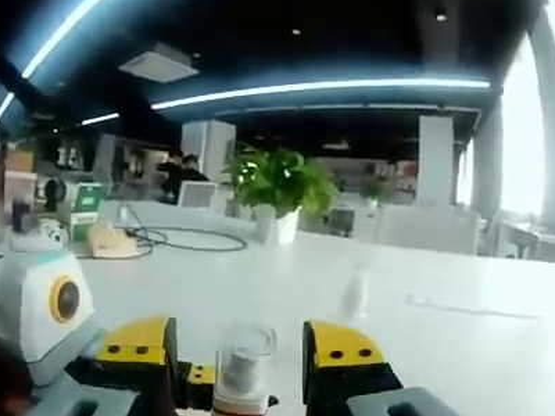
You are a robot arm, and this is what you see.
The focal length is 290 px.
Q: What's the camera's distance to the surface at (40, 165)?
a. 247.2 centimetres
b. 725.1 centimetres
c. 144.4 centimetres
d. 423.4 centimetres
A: d.
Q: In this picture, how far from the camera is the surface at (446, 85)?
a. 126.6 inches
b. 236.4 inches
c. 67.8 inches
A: a.
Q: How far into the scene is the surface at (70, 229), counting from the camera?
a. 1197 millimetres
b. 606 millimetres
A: b.
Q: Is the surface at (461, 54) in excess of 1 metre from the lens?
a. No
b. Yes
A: b.
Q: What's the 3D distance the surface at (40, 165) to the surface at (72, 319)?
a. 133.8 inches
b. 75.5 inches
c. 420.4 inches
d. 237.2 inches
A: d.
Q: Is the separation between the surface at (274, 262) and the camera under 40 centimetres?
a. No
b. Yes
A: a.
